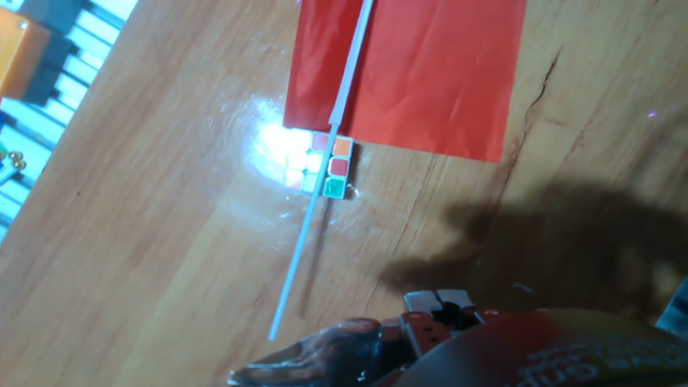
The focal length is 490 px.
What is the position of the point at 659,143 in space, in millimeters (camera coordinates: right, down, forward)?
(305, -53, 484)

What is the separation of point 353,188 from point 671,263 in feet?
1.074

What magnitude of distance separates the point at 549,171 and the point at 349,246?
0.695 ft

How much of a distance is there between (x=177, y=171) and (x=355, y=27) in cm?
22.4

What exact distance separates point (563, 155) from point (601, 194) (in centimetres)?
5.4

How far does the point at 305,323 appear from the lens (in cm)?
48.7

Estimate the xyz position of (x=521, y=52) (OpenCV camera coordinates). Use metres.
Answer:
(0.167, -0.142, 0.479)

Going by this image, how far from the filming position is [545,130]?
482 millimetres

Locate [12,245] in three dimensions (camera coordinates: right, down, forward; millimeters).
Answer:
(-335, 48, 482)

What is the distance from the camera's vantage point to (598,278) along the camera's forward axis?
48.9cm

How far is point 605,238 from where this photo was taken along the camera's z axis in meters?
0.487

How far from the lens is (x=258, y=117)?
1.574 ft

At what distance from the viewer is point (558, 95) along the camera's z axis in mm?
481

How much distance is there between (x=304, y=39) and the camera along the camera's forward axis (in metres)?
0.475

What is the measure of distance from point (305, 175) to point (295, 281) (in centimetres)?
12.0

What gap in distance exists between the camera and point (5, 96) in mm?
433

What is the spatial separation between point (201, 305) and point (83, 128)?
0.685 feet

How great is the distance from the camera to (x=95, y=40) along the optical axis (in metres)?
0.476
